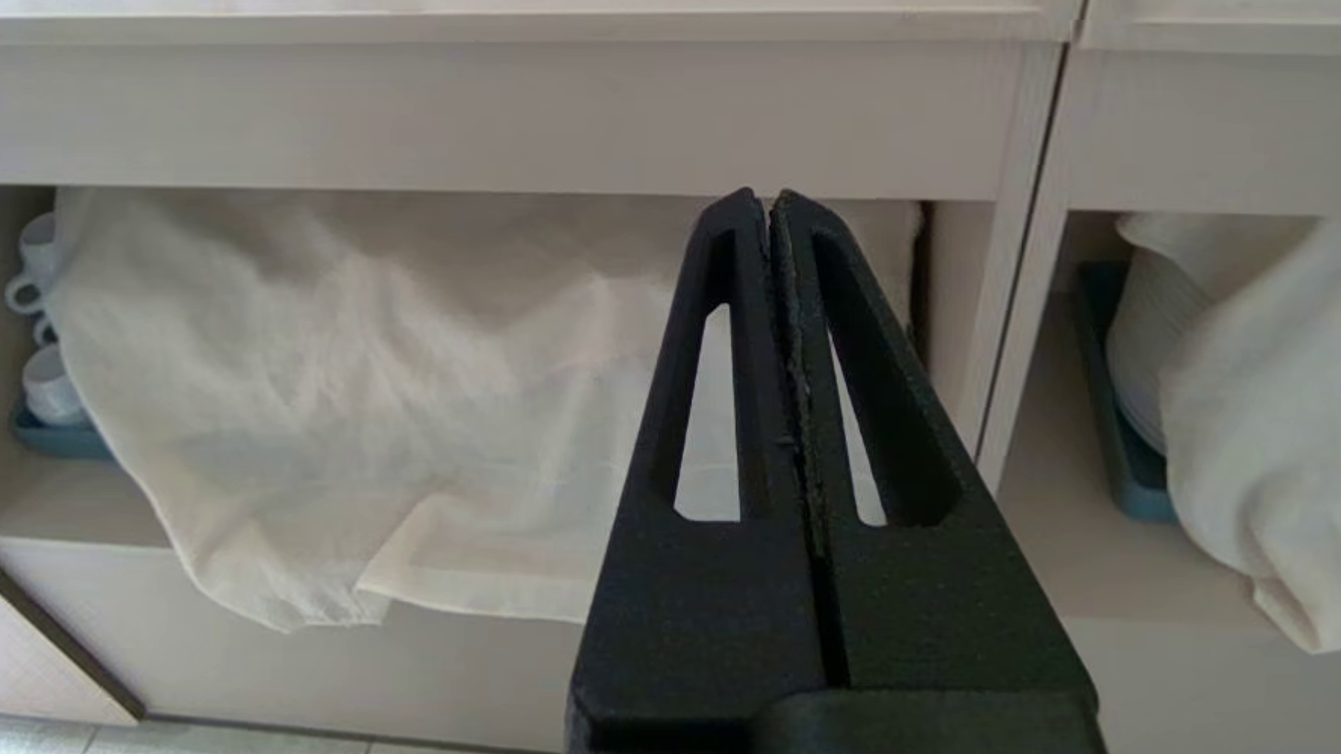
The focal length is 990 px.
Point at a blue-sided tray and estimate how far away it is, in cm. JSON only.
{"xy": [1137, 465], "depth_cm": 77.5}
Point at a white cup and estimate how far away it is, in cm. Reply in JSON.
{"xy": [53, 400], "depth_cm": 86.0}
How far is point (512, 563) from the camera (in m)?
0.773
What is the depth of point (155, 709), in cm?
107.5
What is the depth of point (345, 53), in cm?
44.9
